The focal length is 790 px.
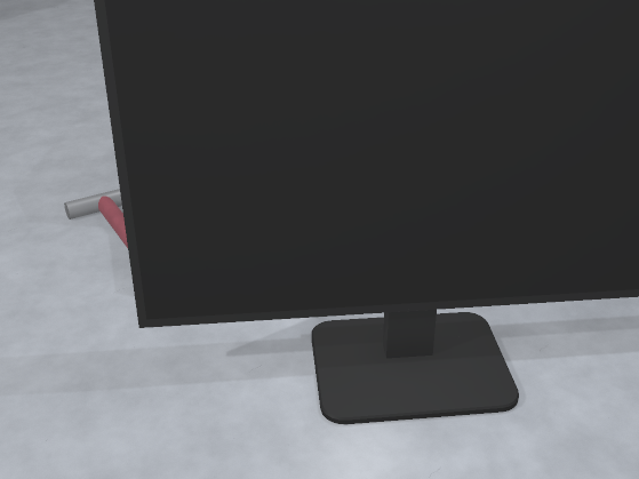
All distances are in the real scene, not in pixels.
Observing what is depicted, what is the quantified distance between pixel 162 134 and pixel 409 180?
0.801ft

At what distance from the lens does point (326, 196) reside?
79.0cm

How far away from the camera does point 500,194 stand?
0.81 m

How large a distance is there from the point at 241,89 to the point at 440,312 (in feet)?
1.42

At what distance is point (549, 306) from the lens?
1021mm

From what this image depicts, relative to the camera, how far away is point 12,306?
1.03m

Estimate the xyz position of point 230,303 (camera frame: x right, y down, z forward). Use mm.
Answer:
(-94, 68, 848)

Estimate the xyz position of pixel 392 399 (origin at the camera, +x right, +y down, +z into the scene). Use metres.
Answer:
(0.079, 0.173, 0.864)

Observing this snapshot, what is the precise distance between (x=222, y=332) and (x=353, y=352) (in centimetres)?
16.7

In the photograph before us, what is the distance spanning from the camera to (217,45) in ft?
2.29

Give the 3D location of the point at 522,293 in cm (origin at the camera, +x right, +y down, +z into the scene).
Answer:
(22.7, 6.0, 87.8)

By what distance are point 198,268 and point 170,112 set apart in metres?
0.17

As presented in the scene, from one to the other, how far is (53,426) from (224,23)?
1.506 ft

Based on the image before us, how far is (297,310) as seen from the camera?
33.91 inches

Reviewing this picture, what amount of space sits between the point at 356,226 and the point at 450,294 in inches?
5.58

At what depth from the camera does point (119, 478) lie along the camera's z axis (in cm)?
79.0

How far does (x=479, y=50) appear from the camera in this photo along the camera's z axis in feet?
2.37

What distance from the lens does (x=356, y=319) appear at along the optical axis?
0.98 metres
